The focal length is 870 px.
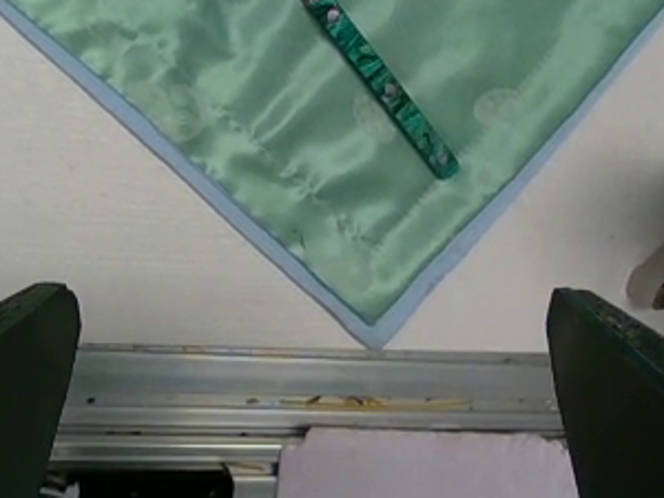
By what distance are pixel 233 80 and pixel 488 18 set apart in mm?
134

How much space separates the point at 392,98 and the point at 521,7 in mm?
84

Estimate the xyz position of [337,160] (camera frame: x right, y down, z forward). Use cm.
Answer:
(0.3, -4.5, 43.6)

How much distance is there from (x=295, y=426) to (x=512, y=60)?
22.3 cm

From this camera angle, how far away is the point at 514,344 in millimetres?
488

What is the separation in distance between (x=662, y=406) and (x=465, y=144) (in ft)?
1.183

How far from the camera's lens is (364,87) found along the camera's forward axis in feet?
1.409

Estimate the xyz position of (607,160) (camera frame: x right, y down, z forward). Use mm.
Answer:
(153, -49, 478)

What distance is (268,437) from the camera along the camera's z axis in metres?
0.464

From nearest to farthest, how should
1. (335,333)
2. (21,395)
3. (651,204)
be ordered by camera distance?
1. (21,395)
2. (335,333)
3. (651,204)

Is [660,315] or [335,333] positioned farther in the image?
[660,315]

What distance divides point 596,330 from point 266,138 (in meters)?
0.313

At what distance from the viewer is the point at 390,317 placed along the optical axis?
1.515 ft

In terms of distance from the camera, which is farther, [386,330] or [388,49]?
[386,330]

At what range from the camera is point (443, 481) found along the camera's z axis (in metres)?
0.491

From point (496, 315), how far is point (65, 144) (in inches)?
9.60

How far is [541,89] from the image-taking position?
45.5 centimetres

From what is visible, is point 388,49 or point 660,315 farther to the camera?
point 660,315

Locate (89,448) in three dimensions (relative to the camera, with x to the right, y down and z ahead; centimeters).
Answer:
(-12.1, 9.9, 44.0)

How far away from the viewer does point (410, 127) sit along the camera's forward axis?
437mm

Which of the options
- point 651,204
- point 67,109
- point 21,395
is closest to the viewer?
point 21,395

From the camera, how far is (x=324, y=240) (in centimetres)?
44.3

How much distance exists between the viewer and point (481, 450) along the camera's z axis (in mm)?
493
